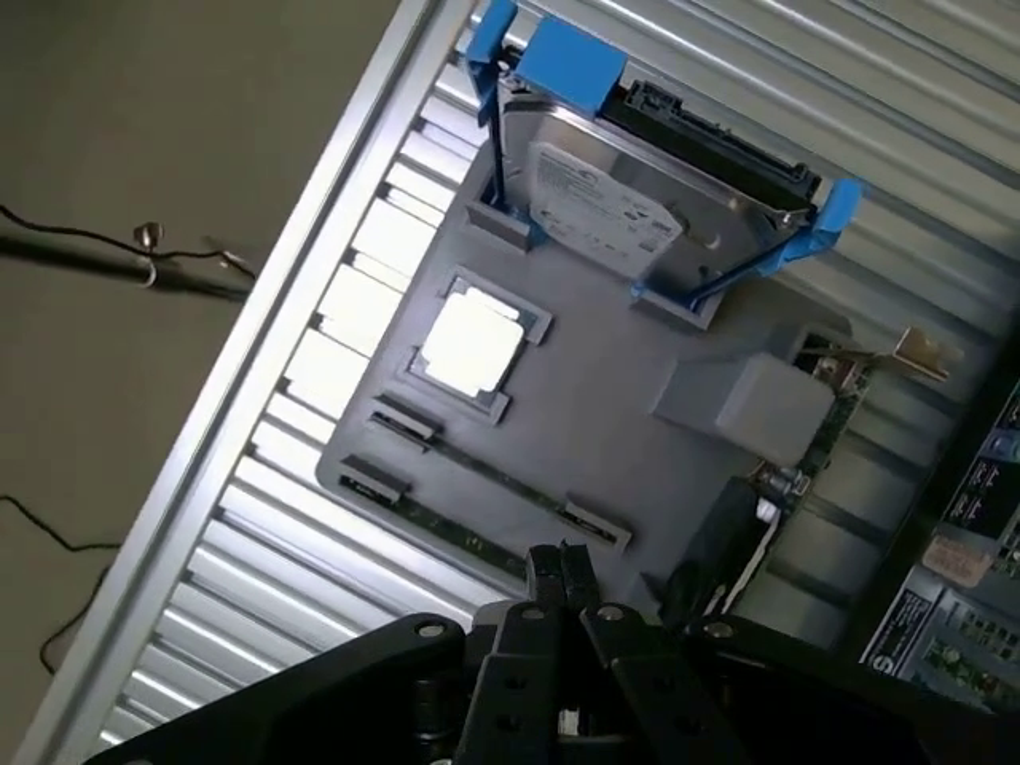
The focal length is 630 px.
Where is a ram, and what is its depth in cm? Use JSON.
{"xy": [480, 474], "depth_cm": 31.8}
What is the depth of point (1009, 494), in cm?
28.1
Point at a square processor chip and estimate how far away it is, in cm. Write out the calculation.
Position in the image: (470, 343)
Edges: (451, 386), (494, 299)
Size in the image = sqrt((494 - 451)^2 + (386 - 299)^2) = 97 px
Actual size ≈ 4.9 cm
Depth = focal length * actual size / size in the image = 630 * 4.9 / 97 = 31.8 cm
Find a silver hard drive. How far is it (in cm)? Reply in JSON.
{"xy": [638, 198], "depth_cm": 20.9}
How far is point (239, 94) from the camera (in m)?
1.152
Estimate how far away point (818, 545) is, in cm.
33.4
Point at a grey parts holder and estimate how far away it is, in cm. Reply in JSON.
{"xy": [638, 464], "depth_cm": 32.6}
